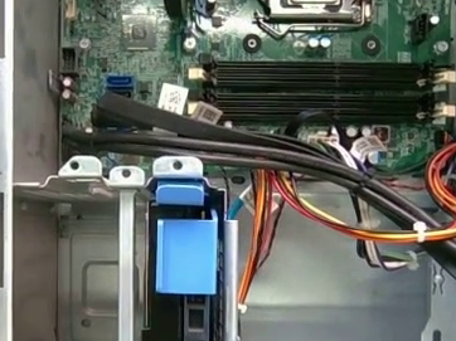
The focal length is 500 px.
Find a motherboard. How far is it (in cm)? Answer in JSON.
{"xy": [262, 25], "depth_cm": 31.1}
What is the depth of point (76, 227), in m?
0.329
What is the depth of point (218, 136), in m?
0.245
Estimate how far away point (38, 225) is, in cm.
28.5
